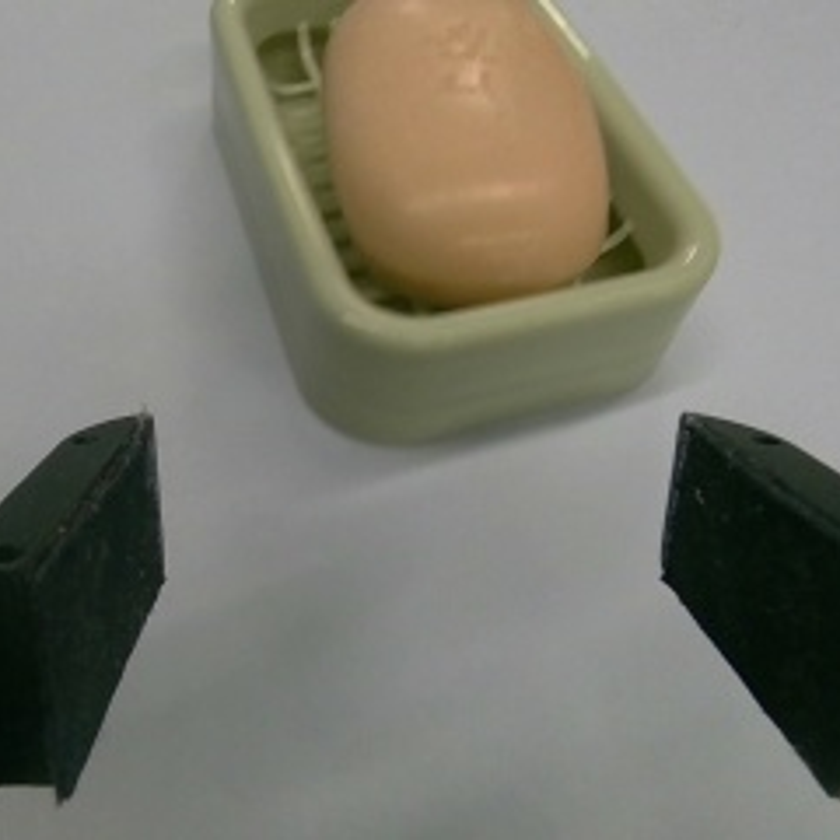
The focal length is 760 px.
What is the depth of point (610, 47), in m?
0.230
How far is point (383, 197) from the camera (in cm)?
14.2
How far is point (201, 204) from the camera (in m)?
0.188
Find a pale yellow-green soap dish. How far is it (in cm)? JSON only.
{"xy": [411, 376], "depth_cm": 14.0}
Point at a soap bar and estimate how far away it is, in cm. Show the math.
Location: (460, 113)
Edge pixels: (329, 162), (597, 132)
Apparent size = √((597 - 329)² + (162 - 132)²) = 270 px
Actual size ≈ 5.3 cm
Depth = focal length × actual size / apparent size = 760 × 5.3 / 270 = 14.9 cm
